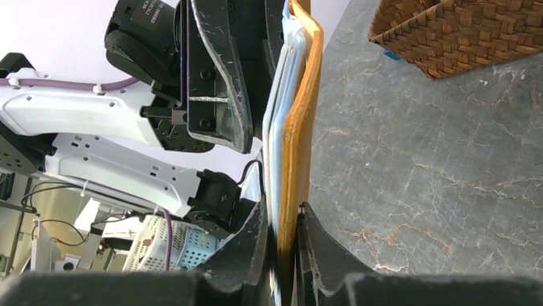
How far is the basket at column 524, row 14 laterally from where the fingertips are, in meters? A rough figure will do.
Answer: right: 0.14 m
